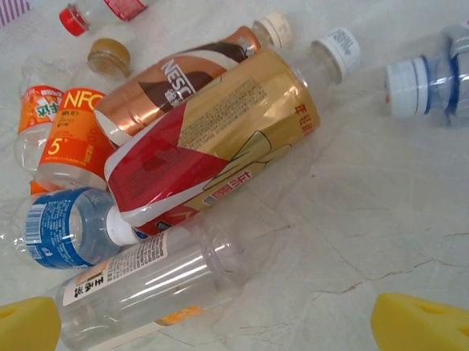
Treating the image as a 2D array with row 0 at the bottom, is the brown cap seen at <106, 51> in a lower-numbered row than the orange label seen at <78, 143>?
no

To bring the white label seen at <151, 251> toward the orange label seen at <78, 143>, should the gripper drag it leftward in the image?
yes

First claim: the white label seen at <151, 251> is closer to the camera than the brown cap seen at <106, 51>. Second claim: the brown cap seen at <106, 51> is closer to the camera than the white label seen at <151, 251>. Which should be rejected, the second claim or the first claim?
the second claim

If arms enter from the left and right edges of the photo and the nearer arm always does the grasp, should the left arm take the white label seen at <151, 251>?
yes

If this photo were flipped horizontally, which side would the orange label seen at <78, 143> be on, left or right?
right

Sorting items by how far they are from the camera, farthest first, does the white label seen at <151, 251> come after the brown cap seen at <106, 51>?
yes

